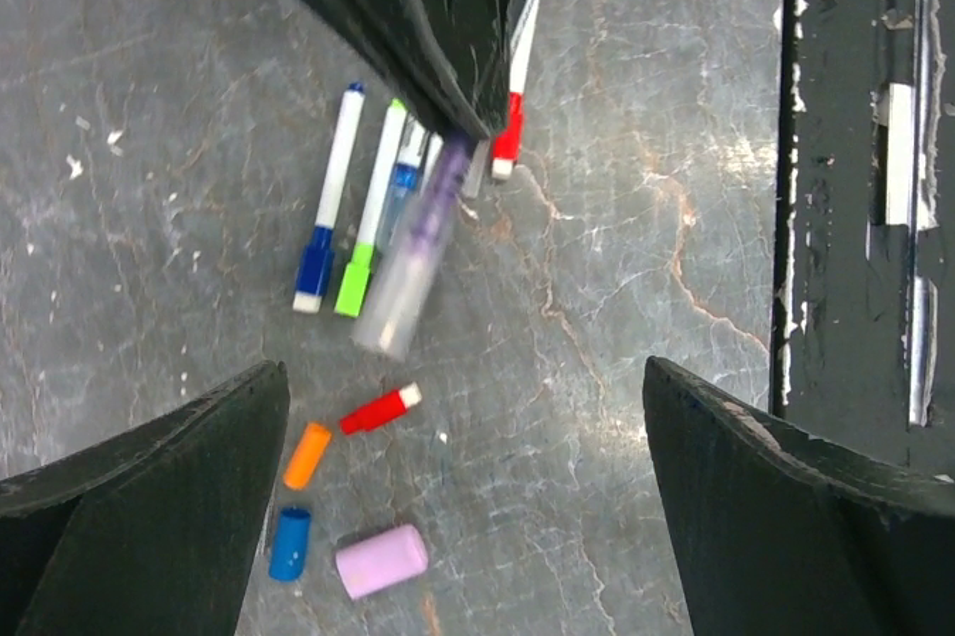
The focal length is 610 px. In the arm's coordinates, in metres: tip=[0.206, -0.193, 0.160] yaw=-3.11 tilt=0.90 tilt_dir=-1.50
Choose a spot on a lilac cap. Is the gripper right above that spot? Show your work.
Lilac cap: pixel (384, 558)
Going straight down, the gripper lands at: (483, 341)
Error right in the image ≈ -0.046 m
Error up in the image ≈ -0.101 m
Image right, in the arm's axes = (cos(yaw), sin(yaw)) = (cos(-3.11), sin(-3.11)) = (-1.000, -0.032)
Image up, in the arm's axes = (-sin(yaw), cos(yaw)) = (0.032, -1.000)
Move = error right · image right + error up · image up = -0.046 · (-1.000, -0.032) + (-0.101) · (0.032, -1.000) = (0.043, 0.102) m
Goal = tip + move = (0.206, -0.193) + (0.043, 0.102) = (0.249, -0.091) m
Distance to move = √(0.043² + 0.102²) = 0.111 m
Lined up (within 0.02 m)? 0.111 ≥ 0.02, so no
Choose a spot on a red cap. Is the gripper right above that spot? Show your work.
Red cap: pixel (384, 410)
Going straight down, the gripper lands at: (483, 341)
Error right in the image ≈ -0.046 m
Error up in the image ≈ -0.032 m
Image right, in the arm's axes = (cos(yaw), sin(yaw)) = (cos(-3.11), sin(-3.11)) = (-1.000, -0.032)
Image up, in the arm's axes = (-sin(yaw), cos(yaw)) = (0.032, -1.000)
Move = error right · image right + error up · image up = -0.046 · (-1.000, -0.032) + (-0.032) · (0.032, -1.000) = (0.045, 0.033) m
Goal = tip + move = (0.206, -0.193) + (0.045, 0.033) = (0.251, -0.160) m
Distance to move = √(0.045² + 0.033²) = 0.056 m
Lined up (within 0.02 m)? 0.056 ≥ 0.02, so no
